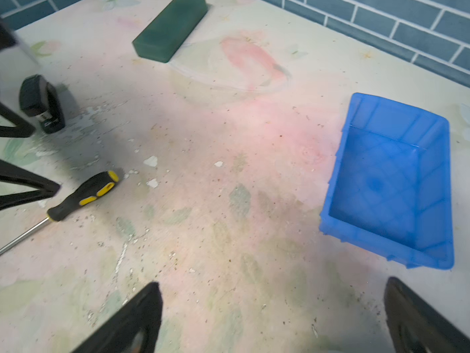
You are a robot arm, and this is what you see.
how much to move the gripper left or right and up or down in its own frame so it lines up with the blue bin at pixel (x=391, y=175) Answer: Right: 18.3 centimeters / down: 7.9 centimeters.
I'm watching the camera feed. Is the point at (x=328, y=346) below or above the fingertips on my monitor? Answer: Below.
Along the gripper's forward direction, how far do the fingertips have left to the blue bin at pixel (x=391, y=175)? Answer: Around 22.3 centimeters.
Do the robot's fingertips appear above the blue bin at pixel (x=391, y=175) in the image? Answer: No.
